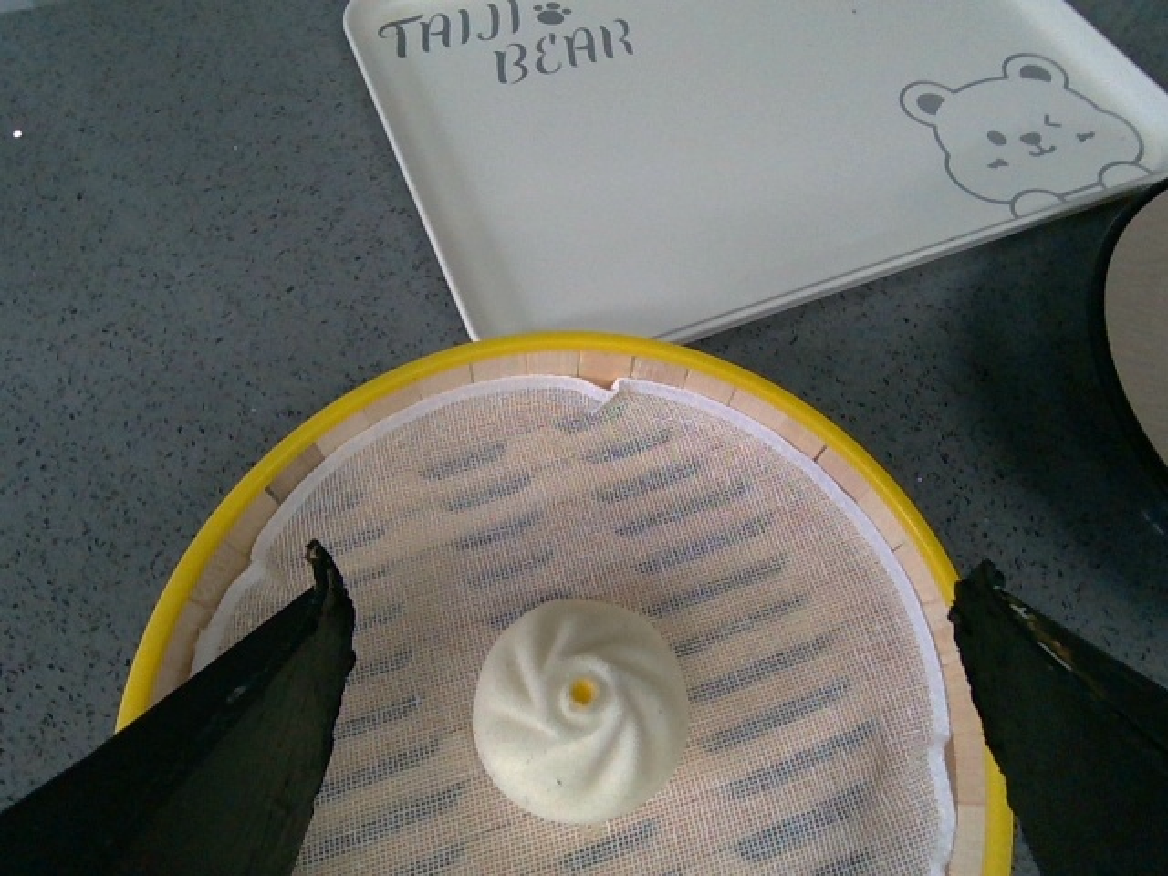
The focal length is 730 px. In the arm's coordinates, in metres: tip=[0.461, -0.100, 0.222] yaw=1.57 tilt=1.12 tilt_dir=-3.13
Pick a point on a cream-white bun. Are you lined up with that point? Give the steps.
Cream-white bun: pixel (581, 709)
Going straight down, the gripper lands at: (618, 744)
Error right in the image: about -0.009 m
Error up in the image: about 0.008 m
Image right, in the arm's axes = (cos(yaw), sin(yaw)) = (cos(1.57), sin(1.57)) = (0.001, 1.000)
Image up, in the arm's axes = (-sin(yaw), cos(yaw)) = (-1.000, 0.001)
Move = error right * image right + error up * image up = -0.009 * (0.001, 1.000) + 0.008 * (-1.000, 0.001) = (-0.008, -0.009) m
New position = tip + move = (0.461, -0.100) + (-0.008, -0.009) = (0.453, -0.109) m
Distance to move = sqrt((-0.008)^2 + (-0.009)^2) = 0.012 m
Lined up (within 0.02 m)? 0.012 < 0.02, so yes
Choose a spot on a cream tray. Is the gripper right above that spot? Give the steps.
Cream tray: pixel (730, 148)
Going straight down, the gripper lands at: (618, 744)
Error right in the image: about 0.061 m
Error up in the image: about 0.283 m
Image right, in the arm's axes = (cos(yaw), sin(yaw)) = (cos(1.57), sin(1.57)) = (0.001, 1.000)
Image up, in the arm's axes = (-sin(yaw), cos(yaw)) = (-1.000, 0.001)
Move = error right * image right + error up * image up = 0.061 * (0.001, 1.000) + 0.283 * (-1.000, 0.001) = (-0.283, 0.061) m
New position = tip + move = (0.461, -0.100) + (-0.283, 0.061) = (0.178, -0.039) m
Distance to move = sqrt((-0.283)^2 + 0.061^2) = 0.289 m
Lined up (within 0.02 m)? 0.289 >= 0.02, so no
